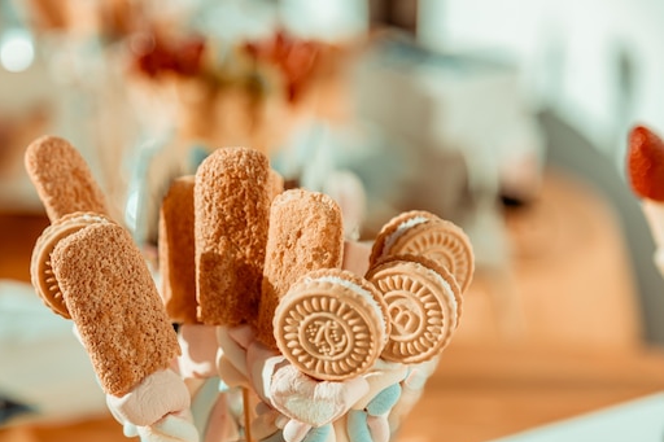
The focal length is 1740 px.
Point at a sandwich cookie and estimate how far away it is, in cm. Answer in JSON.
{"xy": [331, 324], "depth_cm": 63.3}
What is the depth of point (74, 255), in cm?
64.6
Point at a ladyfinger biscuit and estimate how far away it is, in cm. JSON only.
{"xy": [231, 233], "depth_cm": 69.7}
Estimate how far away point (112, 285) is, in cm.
65.3
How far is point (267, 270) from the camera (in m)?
0.683
